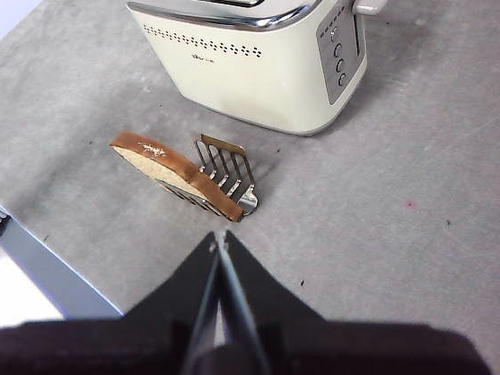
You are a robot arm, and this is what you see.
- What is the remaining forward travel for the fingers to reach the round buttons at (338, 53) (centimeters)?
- 31.5 centimeters.
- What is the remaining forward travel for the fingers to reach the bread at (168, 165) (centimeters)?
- 22.4 centimeters.
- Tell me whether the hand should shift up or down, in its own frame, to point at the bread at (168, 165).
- Down.
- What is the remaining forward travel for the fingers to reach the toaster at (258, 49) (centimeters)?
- 28.4 centimeters.
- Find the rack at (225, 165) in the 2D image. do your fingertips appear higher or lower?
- Lower.
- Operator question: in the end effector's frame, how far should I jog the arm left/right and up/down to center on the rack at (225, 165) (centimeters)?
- 0.7 centimeters right, then 10.9 centimeters down.
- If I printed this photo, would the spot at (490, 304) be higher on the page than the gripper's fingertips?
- No.
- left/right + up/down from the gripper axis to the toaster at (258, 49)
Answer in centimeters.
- 3.5 centimeters right, then 3.5 centimeters up.
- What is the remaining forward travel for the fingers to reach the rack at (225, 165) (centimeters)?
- 35.6 centimeters.
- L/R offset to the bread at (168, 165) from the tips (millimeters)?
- 45 millimeters left.
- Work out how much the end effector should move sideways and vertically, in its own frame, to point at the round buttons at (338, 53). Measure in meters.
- 0.119 meters right, then 0.028 meters up.
